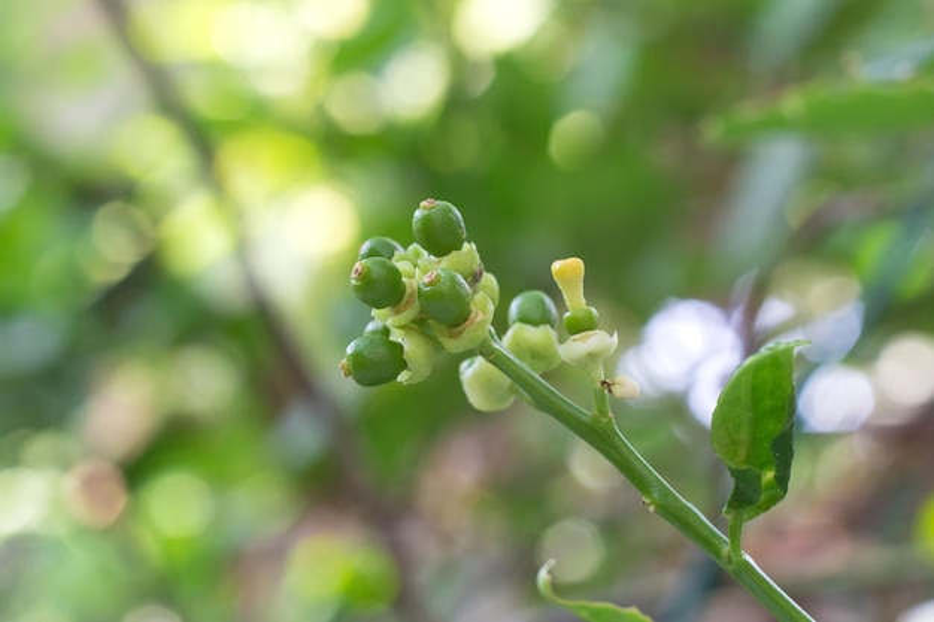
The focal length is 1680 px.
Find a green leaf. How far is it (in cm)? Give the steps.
Pixel: (757, 430)
Opposite edges: (746, 521), (769, 345)
Size in pixels = sqrt((769 - 746)^2 + (521 - 345)^2) = 177 px
True size ≈ 2.0 cm
Distance = focal length * true size / size in pixels = 1680 * 2.0 / 177 = 19.0 cm
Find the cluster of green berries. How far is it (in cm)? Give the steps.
Pixel: (463, 312)
Opposite edges: (352, 288), (615, 348)
Size in pixels = sqrt((615 - 352)^2 + (348 - 288)^2) = 270 px
True size ≈ 3.2 cm
Distance = focal length * true size / size in pixels = 1680 * 3.2 / 270 = 19.9 cm
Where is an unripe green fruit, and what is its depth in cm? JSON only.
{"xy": [373, 360], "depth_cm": 19.8}
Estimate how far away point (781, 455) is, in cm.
19.6
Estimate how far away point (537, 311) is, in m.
0.215
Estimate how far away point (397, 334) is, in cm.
20.2
